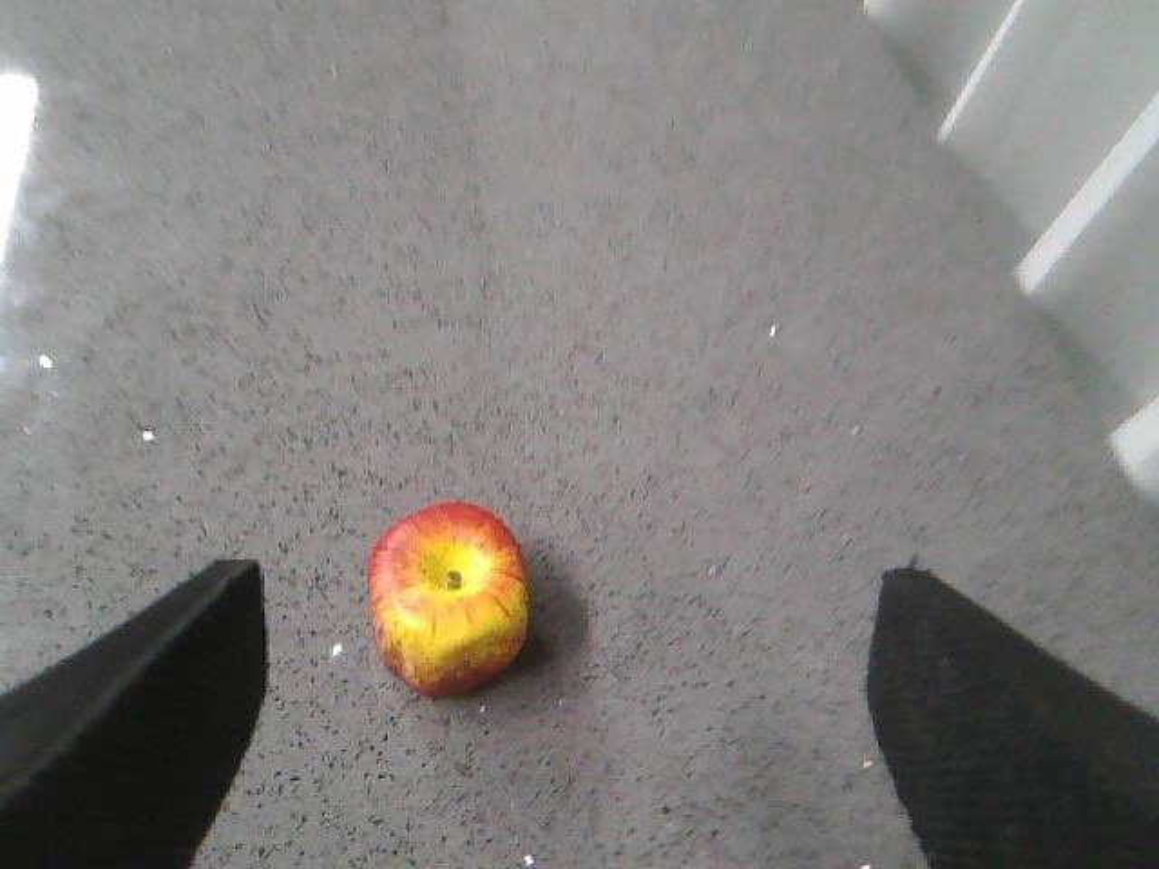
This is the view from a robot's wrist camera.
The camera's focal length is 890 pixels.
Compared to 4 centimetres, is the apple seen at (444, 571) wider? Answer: yes
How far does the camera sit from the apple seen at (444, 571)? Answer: About 35.0 centimetres.
